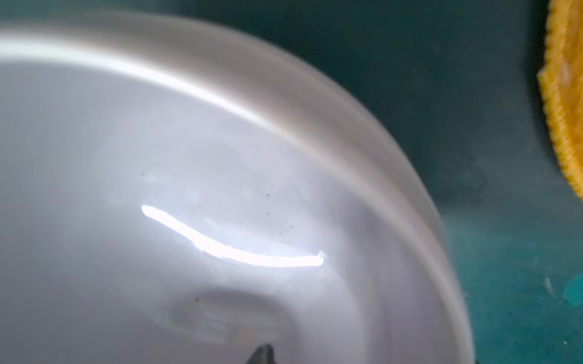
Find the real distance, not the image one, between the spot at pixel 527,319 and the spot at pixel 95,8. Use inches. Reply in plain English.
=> A string stretched from the spot at pixel 527,319 to the spot at pixel 95,8 would measure 7.0 in.
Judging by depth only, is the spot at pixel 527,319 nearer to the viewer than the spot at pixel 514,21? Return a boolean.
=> false
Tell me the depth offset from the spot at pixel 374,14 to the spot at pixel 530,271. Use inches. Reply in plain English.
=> Seen from the camera, the spot at pixel 530,271 lies further off than the spot at pixel 374,14 by about 1.1 in.
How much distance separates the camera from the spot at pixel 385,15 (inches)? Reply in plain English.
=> Seen from the camera, the spot at pixel 385,15 lies at a depth of 3.6 in.
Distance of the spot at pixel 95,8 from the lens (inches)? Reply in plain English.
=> The spot at pixel 95,8 appears at a camera distance of 4.4 in.
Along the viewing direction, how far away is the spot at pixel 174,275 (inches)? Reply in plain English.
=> The spot at pixel 174,275 appears at a camera distance of 5.0 in.
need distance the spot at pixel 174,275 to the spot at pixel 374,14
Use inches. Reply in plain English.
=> A string stretched from the spot at pixel 174,275 to the spot at pixel 374,14 would measure 3.8 in.
